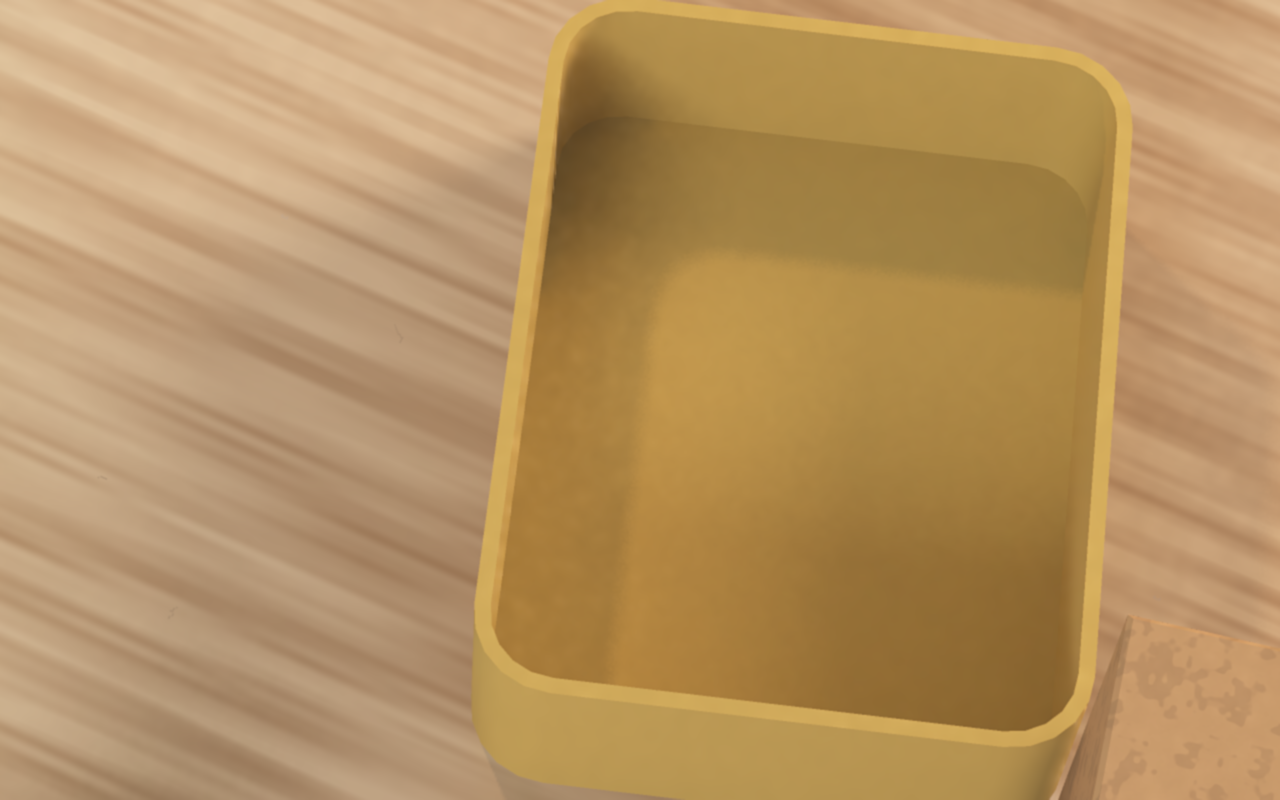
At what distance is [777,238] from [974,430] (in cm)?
4.5

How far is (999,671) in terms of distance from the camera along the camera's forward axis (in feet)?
2.210

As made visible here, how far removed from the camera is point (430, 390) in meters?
0.693

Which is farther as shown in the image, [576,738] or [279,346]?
[279,346]

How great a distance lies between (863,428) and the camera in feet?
2.264

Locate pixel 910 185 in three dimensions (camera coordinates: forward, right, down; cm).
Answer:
(70.9, 4.3, -3.4)

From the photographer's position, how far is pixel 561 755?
65.4 cm

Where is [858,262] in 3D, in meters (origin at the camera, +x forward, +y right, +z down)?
(0.703, 0.035, -0.022)

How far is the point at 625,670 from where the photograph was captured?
2.200 ft

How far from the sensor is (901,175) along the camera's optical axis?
71.0cm

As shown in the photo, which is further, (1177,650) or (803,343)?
(803,343)

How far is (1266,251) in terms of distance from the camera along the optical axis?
711mm

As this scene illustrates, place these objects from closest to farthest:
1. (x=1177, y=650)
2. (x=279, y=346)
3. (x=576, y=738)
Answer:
(x=1177, y=650)
(x=576, y=738)
(x=279, y=346)

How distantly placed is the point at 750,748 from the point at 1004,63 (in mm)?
118

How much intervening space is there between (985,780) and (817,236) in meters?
0.103

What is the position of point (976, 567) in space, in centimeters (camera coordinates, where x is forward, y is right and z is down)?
(68.1, 5.2, 2.6)

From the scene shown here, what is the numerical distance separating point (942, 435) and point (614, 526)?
0.176ft

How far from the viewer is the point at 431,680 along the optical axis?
0.672 metres

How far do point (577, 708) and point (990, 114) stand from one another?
4.98 inches

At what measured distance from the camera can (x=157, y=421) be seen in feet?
2.258

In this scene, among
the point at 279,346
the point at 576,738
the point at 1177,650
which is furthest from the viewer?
the point at 279,346

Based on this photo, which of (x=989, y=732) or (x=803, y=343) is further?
(x=803, y=343)

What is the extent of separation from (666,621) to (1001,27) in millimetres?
121
